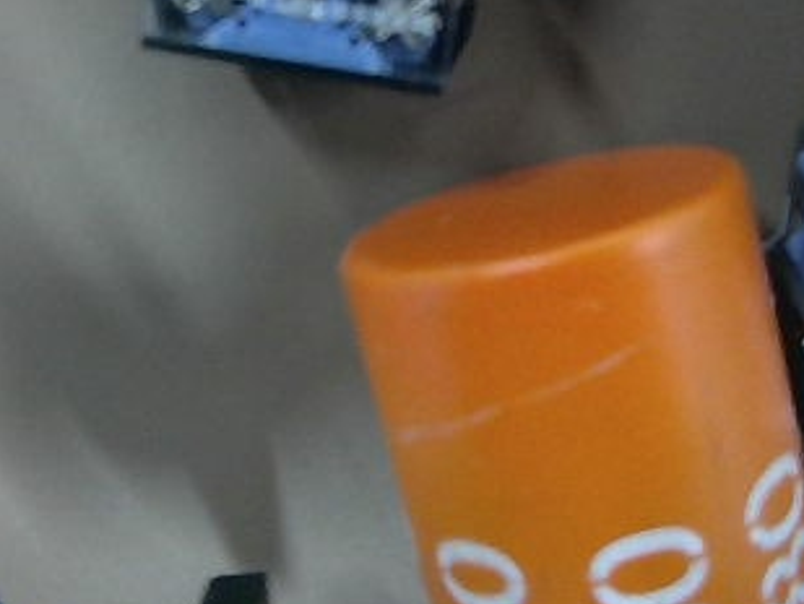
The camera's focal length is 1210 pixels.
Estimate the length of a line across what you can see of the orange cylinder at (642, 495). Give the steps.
Physical span ≈ 4.1 cm
Edge pixels: (418, 542), (800, 463)
Span in the image = √((800 - 418)² + (542 - 463)²) = 390 px
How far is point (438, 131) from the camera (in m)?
0.16
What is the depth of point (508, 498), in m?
0.12
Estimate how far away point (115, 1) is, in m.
0.15
